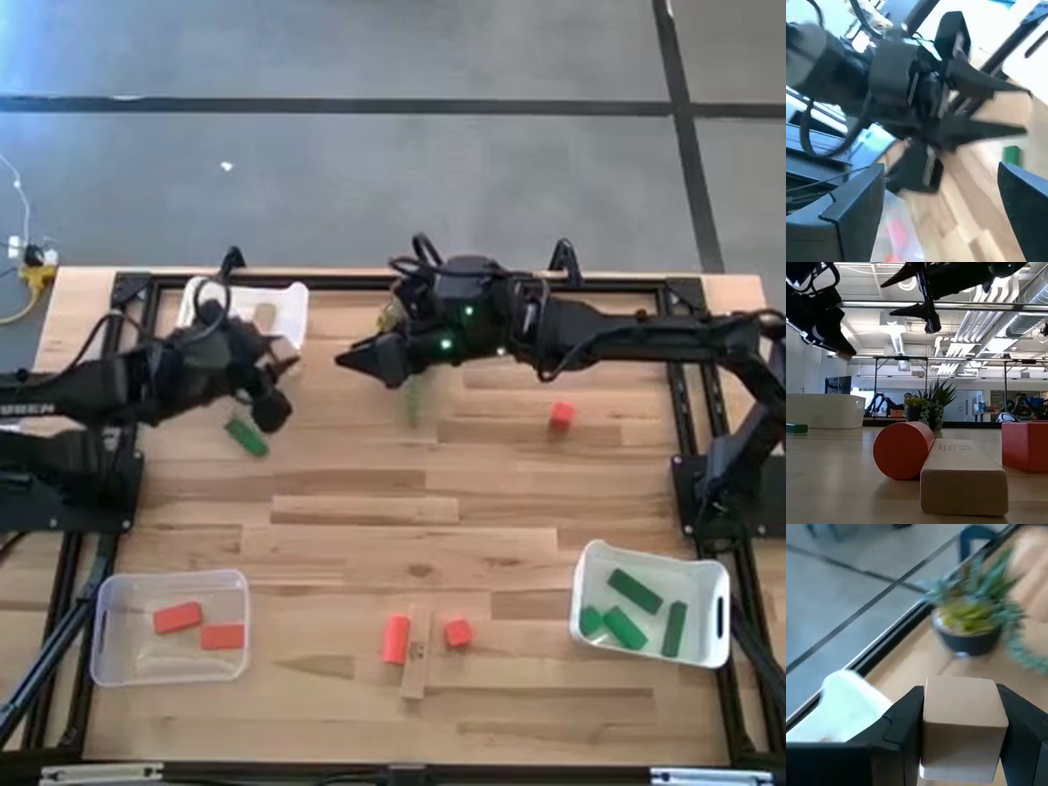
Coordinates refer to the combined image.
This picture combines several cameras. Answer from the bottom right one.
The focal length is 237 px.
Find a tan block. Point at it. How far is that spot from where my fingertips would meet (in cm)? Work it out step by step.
Where the fingertips would meet: pixel (958, 698), depth: about 11.0 cm
Tan block: pixel (965, 717), depth: about 8.3 cm
Forward = object depth - fingertip depth = 8.3 - 11.0 = -2.7 cm
Right of the fingertips: about 0.0 cm
Down from the fingertips: about 0.2 cm
Distance = sqrt(forward^2 + right^2 + down^2) = sqrt((-2.7)^2 + 0.0^2 + 0.2^2) = 2.7 cm
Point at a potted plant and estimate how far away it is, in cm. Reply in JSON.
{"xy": [975, 616], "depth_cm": 28.3}
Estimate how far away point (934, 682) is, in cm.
10.1
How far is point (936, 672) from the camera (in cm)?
33.2
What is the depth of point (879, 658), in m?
0.360
